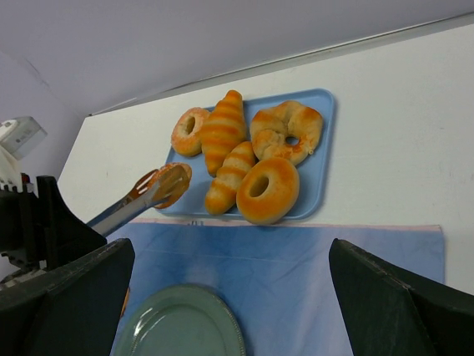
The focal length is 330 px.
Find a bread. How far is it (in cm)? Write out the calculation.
Pixel: (240, 160)
Opposite edges: (212, 214), (248, 141)
Size in pixels = sqrt((248 - 212)**2 + (214 - 141)**2) = 81 px
True size ~ 13.0 cm
Depth = focal length * true size / size in pixels = 330 * 13.0 / 81 = 53.0 cm
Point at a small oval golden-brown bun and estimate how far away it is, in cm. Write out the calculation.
Pixel: (268, 192)
Opposite edges: (244, 215), (293, 166)
Size in pixels = sqrt((293 - 244)**2 + (215 - 166)**2) = 69 px
True size ~ 9.1 cm
Depth = focal length * true size / size in pixels = 330 * 9.1 / 69 = 43.5 cm
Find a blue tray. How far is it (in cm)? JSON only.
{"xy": [320, 99], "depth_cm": 51.5}
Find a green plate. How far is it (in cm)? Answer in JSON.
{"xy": [180, 348], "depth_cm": 44.4}
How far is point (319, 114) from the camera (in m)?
0.479
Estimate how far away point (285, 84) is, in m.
0.569
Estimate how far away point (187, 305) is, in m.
0.464
